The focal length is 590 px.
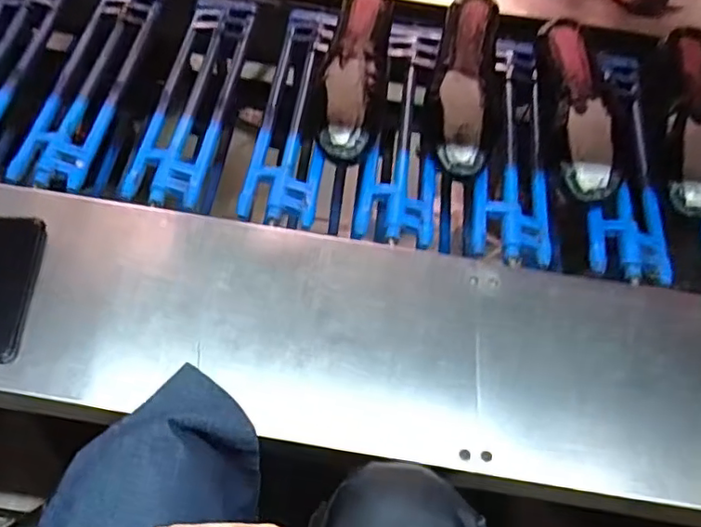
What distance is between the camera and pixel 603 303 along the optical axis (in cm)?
65.8

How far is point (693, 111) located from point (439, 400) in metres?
0.53

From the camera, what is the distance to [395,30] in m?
0.94

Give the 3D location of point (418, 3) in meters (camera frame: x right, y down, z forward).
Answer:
(0.108, -0.425, 1.008)

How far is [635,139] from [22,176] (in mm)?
832

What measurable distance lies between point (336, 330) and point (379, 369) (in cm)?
5.8

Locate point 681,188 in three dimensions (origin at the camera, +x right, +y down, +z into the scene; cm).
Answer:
(41.2, -9.2, 77.7)

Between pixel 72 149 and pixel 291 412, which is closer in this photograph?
pixel 291 412

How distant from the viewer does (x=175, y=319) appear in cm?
57.4

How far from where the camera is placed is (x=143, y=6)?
905mm

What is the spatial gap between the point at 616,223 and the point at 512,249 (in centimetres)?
14.1

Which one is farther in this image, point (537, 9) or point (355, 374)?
point (537, 9)

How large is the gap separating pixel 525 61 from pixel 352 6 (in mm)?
281

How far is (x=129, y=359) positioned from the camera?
0.54 metres

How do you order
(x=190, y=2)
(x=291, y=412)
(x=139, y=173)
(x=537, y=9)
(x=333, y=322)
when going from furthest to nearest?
(x=537, y=9)
(x=190, y=2)
(x=139, y=173)
(x=333, y=322)
(x=291, y=412)

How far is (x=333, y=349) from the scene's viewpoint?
0.57 metres

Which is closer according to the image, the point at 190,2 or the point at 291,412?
the point at 291,412

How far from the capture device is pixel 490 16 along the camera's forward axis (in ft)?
2.72

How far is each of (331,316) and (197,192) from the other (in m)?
0.26

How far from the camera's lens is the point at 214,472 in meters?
0.54

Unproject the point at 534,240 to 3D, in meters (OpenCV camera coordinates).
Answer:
(0.222, -0.026, 0.736)

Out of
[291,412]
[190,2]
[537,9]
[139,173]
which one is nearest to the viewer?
[291,412]

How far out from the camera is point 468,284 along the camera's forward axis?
2.102ft
